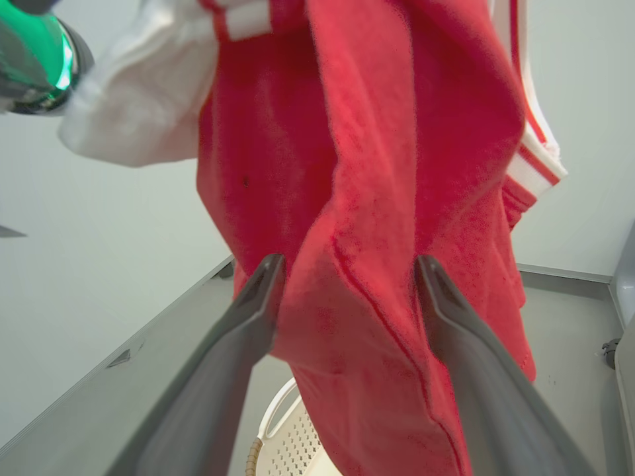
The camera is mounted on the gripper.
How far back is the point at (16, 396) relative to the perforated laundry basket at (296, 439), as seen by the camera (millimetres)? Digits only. 105
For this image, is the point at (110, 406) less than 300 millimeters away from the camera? Nope
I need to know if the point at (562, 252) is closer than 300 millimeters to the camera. Nope
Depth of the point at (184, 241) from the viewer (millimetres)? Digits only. 795
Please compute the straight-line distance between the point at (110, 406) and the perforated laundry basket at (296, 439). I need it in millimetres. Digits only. 430
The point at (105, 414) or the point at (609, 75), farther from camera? point at (105, 414)
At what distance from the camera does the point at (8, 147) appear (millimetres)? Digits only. 490
